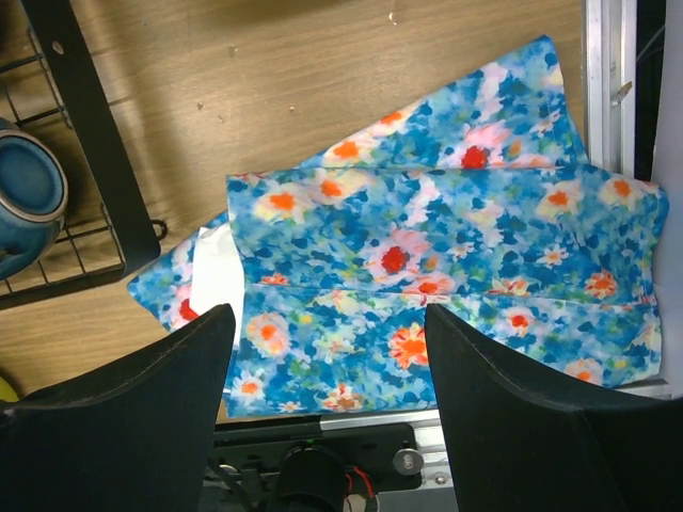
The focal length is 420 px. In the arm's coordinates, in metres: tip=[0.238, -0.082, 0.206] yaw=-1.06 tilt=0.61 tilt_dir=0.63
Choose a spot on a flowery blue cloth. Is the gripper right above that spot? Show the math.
Flowery blue cloth: pixel (465, 203)
Where the gripper would land: (355, 223)
Gap right in the image ≈ 0.081 m
Gap up in the image ≈ 0.015 m
Image right, in the arm's axes = (cos(yaw), sin(yaw)) = (cos(-1.06), sin(-1.06)) = (0.489, -0.872)
Image up, in the arm's axes = (-sin(yaw), cos(yaw)) = (0.872, 0.489)
Move = gap right × image right + gap up × image up = 0.081 × (0.489, -0.872) + 0.015 × (0.872, 0.489) = (0.053, -0.063) m
New position = tip + move = (0.238, -0.082) + (0.053, -0.063) = (0.291, -0.145) m
Distance to move = √(0.053² + (-0.063)²) = 0.082 m
Lined up (within 0.02 m)? 0.082 ≥ 0.02, so no
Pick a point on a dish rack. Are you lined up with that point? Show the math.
Dish rack: pixel (124, 240)
Where the gripper would land: (355, 223)
Gap right in the image ≈ -0.156 m
Gap up in the image ≈ -0.003 m
Image right, in the arm's axes = (cos(yaw), sin(yaw)) = (cos(-1.06), sin(-1.06)) = (0.489, -0.872)
Image up, in the arm's axes = (-sin(yaw), cos(yaw)) = (0.872, 0.489)
Move = gap right × image right + gap up × image up = -0.156 × (0.489, -0.872) + (-0.003) × (0.872, 0.489) = (-0.079, 0.135) m
New position = tip + move = (0.238, -0.082) + (-0.079, 0.135) = (0.159, 0.053) m
Distance to move = √((-0.079)² + 0.135²) = 0.156 m
Lined up (within 0.02 m)? 0.156 ≥ 0.02, so no
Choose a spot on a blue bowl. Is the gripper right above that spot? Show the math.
Blue bowl: pixel (34, 189)
Where the gripper would land: (355, 223)
Gap right in the image ≈ -0.206 m
Gap up in the image ≈ 0.033 m
Image right, in the arm's axes = (cos(yaw), sin(yaw)) = (cos(-1.06), sin(-1.06)) = (0.489, -0.872)
Image up, in the arm's axes = (-sin(yaw), cos(yaw)) = (0.872, 0.489)
Move = gap right × image right + gap up × image up = -0.206 × (0.489, -0.872) + 0.033 × (0.872, 0.489) = (-0.072, 0.196) m
New position = tip + move = (0.238, -0.082) + (-0.072, 0.196) = (0.166, 0.114) m
Distance to move = √((-0.072)² + 0.196²) = 0.209 m
Lined up (within 0.02 m)? 0.209 ≥ 0.02, so no
